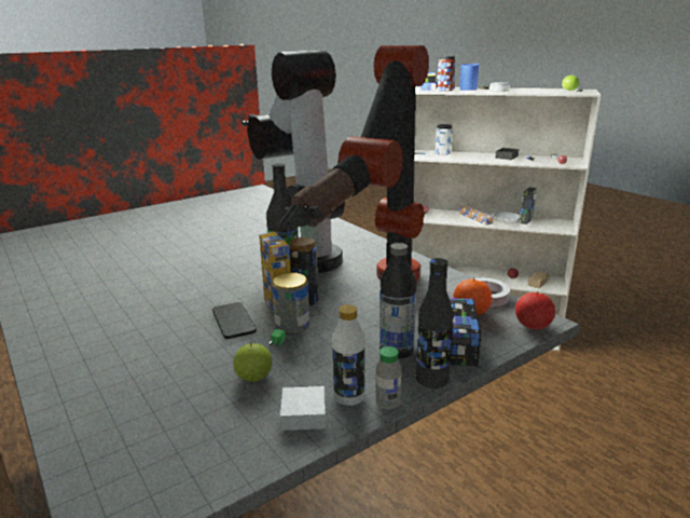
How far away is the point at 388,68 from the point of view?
1.142 metres

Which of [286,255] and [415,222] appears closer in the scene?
[286,255]

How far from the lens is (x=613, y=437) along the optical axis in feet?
7.115

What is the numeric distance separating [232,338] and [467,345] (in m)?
0.476

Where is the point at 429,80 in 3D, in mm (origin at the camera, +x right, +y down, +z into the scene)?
(388, -818, 2491)

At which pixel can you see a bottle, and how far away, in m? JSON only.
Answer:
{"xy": [398, 303], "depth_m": 1.000}

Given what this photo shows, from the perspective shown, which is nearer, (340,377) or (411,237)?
(340,377)

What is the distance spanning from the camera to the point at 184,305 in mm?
1264

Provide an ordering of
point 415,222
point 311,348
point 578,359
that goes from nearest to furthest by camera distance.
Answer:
point 311,348
point 415,222
point 578,359

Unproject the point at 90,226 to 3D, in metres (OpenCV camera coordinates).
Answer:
(-0.844, -0.109, 1.798)

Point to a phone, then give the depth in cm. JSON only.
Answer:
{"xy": [233, 321], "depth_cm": 117.8}

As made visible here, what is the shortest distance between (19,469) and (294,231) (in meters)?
1.606

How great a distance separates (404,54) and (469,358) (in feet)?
2.088

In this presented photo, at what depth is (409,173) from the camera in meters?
1.258

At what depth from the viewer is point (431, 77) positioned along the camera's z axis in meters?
2.485

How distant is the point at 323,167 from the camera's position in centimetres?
136.3

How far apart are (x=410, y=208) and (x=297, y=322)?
0.388m

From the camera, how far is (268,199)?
2050 mm

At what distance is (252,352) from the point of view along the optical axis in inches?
37.90
